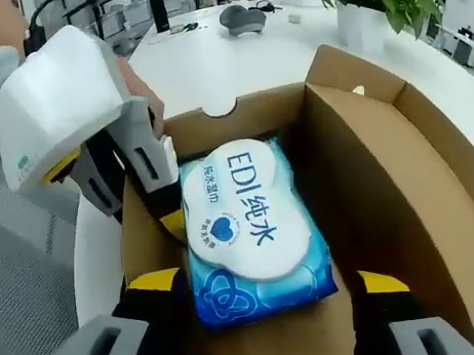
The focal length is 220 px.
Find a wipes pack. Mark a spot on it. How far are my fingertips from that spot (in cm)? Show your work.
Where the fingertips would meet: at (279, 265), depth ≈ 12.8 cm
Wipes pack: at (260, 264), depth ≈ 11.2 cm
Forward = object depth − fingertip depth = 11.2 − 12.8 = -1.6 cm
Right of the fingertips ≈ -1.2 cm
Down from the fingertips ≈ -0.8 cm
Straight-line distance = √(forward² + right² + down²) = √((-1.6)² + (-1.2)² + (-0.8)²) = 2.2 cm
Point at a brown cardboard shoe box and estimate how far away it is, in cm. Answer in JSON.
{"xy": [401, 195], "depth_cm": 10.2}
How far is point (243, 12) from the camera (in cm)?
46.6
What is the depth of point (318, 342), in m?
0.126
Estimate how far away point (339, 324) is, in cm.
13.3
